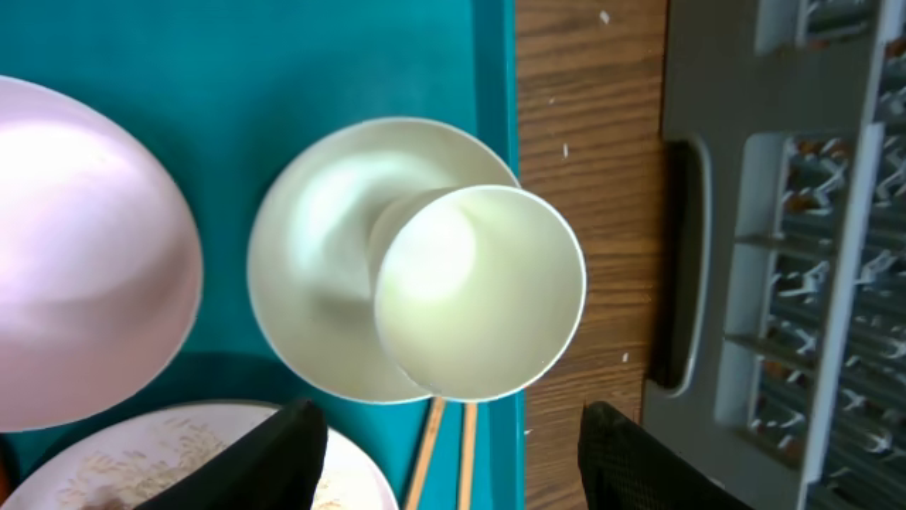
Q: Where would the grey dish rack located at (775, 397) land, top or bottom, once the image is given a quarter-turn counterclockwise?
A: top
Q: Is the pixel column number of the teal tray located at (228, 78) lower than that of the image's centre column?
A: yes
